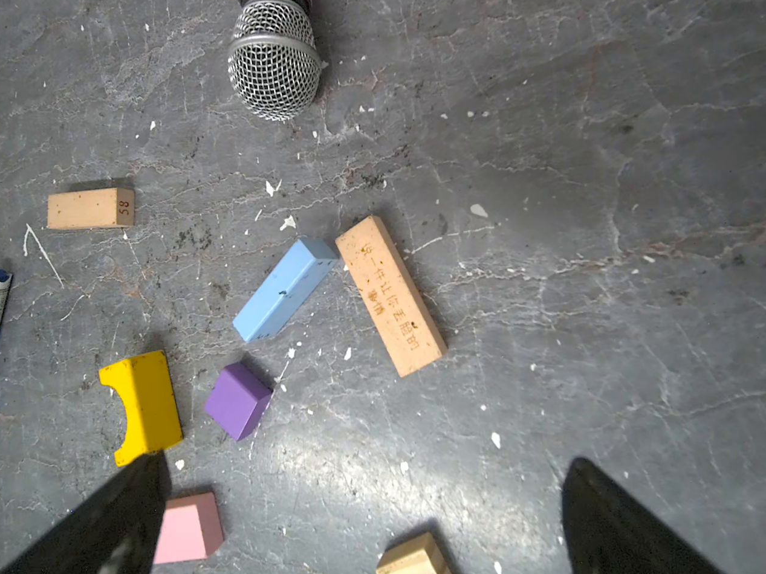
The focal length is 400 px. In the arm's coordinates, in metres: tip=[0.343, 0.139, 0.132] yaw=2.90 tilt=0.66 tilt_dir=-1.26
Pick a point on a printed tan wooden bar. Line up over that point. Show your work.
Printed tan wooden bar: at (395, 304)
Spot straight below the gripper: (450, 367)
Gap right in the picture ≈ -0.024 m
Gap up in the picture ≈ 0.030 m
Picture right, in the arm's axes = (cos(yaw), sin(yaw)) = (cos(2.90), sin(2.90)) = (-0.971, 0.239)
Picture up, in the arm's axes = (-sin(yaw), cos(yaw)) = (-0.239, -0.971)
Move = gap right × picture right + gap up × picture up = -0.024 × (-0.971, 0.239) + 0.030 × (-0.239, -0.971) = (0.016, -0.035) m
Goal = tip + move = (0.343, 0.139) + (0.016, -0.035) = (0.359, 0.104) m
Length of the move = √(0.016² + (-0.035)²) = 0.038 m
Lined up before moving (within 0.02 m)? 0.038 ≥ 0.02, so no
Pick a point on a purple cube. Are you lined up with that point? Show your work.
Purple cube: at (241, 397)
Spot straight below the gripper: (450, 367)
Gap right in the picture ≈ -0.117 m
Gap up in the picture ≈ -0.021 m
Picture right, in the arm's axes = (cos(yaw), sin(yaw)) = (cos(2.90), sin(2.90)) = (-0.971, 0.239)
Picture up, in the arm's axes = (-sin(yaw), cos(yaw)) = (-0.239, -0.971)
Move = gap right × picture right + gap up × picture up = -0.117 × (-0.971, 0.239) + (-0.021) × (-0.239, -0.971) = (0.119, -0.008) m
Goal = tip + move = (0.343, 0.139) + (0.119, -0.008) = (0.462, 0.131) m
Length of the move = √(0.119² + (-0.008)²) = 0.119 m
Lined up (within 0.02 m)? 0.119 ≥ 0.02, so no
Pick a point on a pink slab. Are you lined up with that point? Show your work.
Pink slab: at (193, 533)
Spot straight below the gripper: (450, 367)
Gap right in the picture ≈ -0.153 m
Gap up in the picture ≈ -0.099 m
Picture right, in the arm's axes = (cos(yaw), sin(yaw)) = (cos(2.90), sin(2.90)) = (-0.971, 0.239)
Picture up, in the arm's axes = (-sin(yaw), cos(yaw)) = (-0.239, -0.971)
Move = gap right × picture right + gap up × picture up = -0.153 × (-0.971, 0.239) + (-0.099) × (-0.239, -0.971) = (0.172, 0.060) m
Goal = tip + move = (0.343, 0.139) + (0.172, 0.060) = (0.515, 0.199) m
Length of the move = √(0.172² + 0.060²) = 0.182 m
Lined up (within 0.02 m)? 0.182 ≥ 0.02, so no
